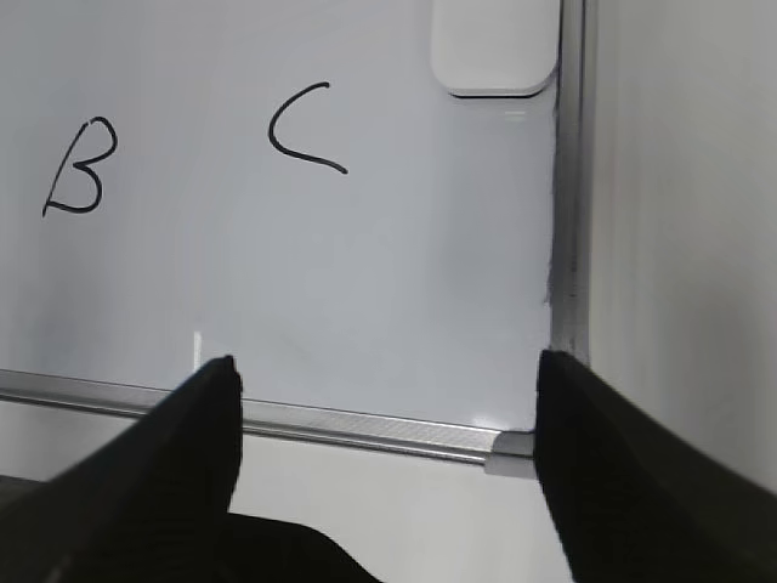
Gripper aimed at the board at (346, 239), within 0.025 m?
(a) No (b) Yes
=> a
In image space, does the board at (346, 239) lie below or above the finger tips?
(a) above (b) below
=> a
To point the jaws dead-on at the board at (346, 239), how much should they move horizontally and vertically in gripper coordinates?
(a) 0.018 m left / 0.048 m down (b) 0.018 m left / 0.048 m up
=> a
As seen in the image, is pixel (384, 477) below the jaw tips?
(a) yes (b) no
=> a
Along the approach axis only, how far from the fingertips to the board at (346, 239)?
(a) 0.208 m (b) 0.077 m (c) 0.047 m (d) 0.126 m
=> a
